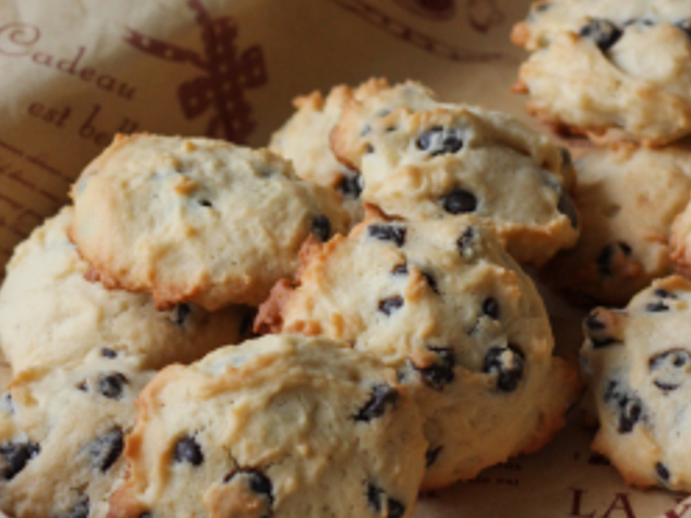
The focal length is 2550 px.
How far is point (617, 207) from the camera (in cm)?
58.3
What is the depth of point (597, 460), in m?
0.55
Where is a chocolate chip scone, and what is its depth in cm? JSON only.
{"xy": [438, 335], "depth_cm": 53.8}
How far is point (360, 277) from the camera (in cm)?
54.4
